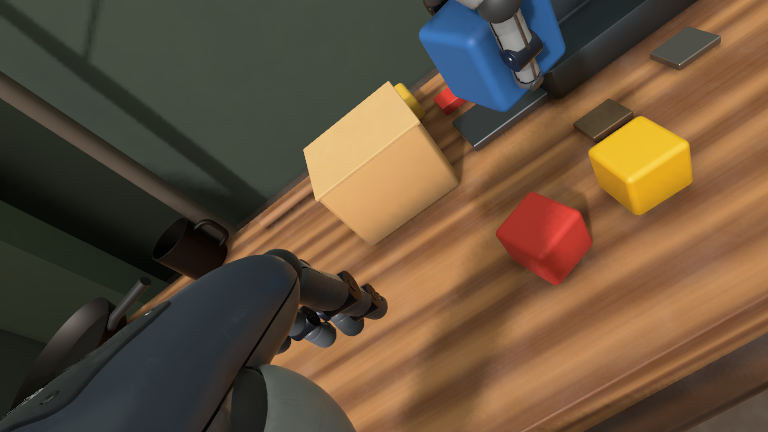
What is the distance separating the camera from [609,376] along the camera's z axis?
12.91 inches

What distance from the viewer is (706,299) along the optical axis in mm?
320

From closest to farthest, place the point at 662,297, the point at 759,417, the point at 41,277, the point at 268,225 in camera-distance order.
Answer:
1. the point at 662,297
2. the point at 268,225
3. the point at 759,417
4. the point at 41,277

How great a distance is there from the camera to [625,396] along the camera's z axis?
0.354 meters

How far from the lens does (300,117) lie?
103.17 inches

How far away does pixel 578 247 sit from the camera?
38.0 centimetres

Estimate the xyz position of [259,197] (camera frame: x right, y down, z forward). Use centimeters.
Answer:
(-90.4, -13.4, 290.7)

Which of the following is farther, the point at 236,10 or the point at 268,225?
the point at 236,10

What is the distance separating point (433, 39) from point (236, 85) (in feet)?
7.952

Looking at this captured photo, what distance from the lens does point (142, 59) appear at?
2183 mm

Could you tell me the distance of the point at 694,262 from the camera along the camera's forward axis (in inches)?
13.37

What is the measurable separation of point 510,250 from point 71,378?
1.235 feet

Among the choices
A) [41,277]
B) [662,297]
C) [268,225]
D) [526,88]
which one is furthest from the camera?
[41,277]

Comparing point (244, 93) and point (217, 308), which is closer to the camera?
point (217, 308)

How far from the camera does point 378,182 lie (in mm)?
507

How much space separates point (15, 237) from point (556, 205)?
8.658 feet

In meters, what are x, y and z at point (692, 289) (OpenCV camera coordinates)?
(0.254, 0.061, 0.329)

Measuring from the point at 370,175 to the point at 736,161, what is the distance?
36.3 cm

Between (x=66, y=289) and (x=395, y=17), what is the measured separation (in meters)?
2.450

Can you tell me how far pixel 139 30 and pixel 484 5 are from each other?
8.132 feet

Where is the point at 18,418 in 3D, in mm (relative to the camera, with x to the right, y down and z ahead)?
(-64, 36, 70)

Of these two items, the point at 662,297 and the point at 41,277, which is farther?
the point at 41,277

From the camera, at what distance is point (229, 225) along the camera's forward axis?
262.3 centimetres
